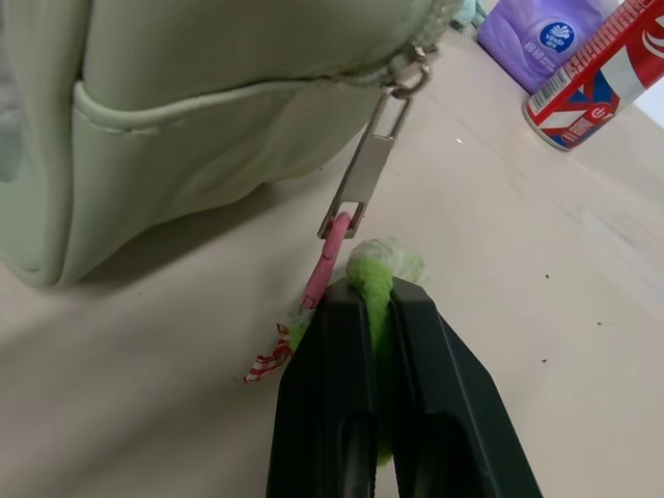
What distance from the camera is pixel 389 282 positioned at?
0.08m

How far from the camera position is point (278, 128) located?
3.56 inches

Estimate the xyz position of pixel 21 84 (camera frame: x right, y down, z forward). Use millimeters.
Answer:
(-51, -27, 67)

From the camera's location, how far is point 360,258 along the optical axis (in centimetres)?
9.2

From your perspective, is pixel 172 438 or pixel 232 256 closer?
pixel 172 438

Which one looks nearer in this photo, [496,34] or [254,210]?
[254,210]

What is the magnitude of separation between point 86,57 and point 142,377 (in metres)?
0.08

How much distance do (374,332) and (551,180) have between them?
0.860 feet

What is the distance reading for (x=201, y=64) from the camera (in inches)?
2.52

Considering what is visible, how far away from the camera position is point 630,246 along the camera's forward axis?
11.20 inches

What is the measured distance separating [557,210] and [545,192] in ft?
0.05

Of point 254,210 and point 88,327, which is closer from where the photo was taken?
point 88,327

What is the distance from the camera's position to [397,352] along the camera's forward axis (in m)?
0.07

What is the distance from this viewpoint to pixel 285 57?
0.07 metres

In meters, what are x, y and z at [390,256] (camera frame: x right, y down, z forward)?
(0.015, 0.002, 0.099)

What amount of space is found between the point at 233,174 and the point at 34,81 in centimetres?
4.7

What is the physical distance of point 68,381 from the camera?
0.10m
